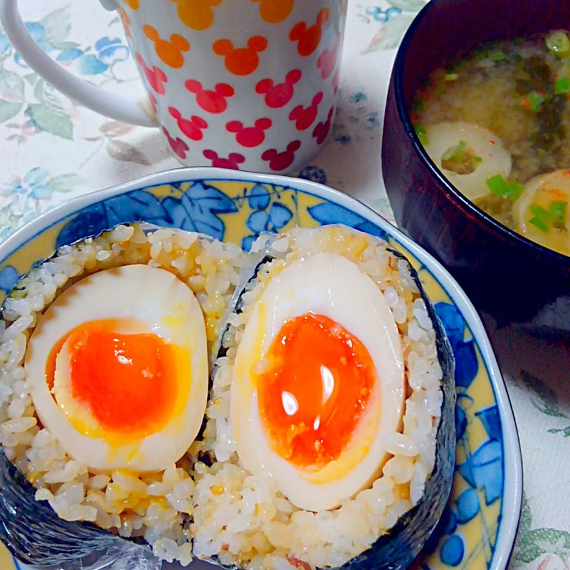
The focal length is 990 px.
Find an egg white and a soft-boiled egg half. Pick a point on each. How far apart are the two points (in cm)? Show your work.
Egg white: pixel (365, 324), depth ≈ 20.9 cm
Soft-boiled egg half: pixel (317, 381), depth ≈ 20.9 cm
Difference in the image plane ≈ 1.6 cm
Depth difference = 20.9 - 20.9 = 0.0 cm
Straight-line distance = √(difference in the image plane² + depth difference²) = √(1.6² + 0.0²) = 1.6 cm
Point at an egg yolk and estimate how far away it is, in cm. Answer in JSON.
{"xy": [314, 390], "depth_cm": 20.8}
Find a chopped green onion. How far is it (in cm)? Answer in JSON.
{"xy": [504, 187], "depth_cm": 23.3}
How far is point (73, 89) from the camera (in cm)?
24.1
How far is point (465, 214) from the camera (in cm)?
20.2
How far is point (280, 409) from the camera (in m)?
0.211
